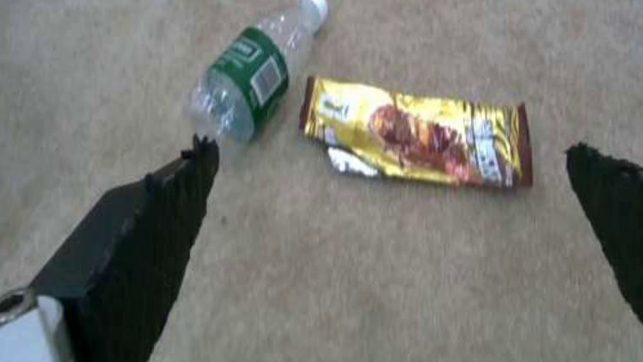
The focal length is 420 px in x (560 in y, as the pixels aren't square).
Q: How far does the wrapper extend at its longest (cm)?
A: Around 20.8 centimeters long.
Q: What distance separates the wrapper from the camera (cm)?
A: The camera is 38.2 centimeters from the wrapper.
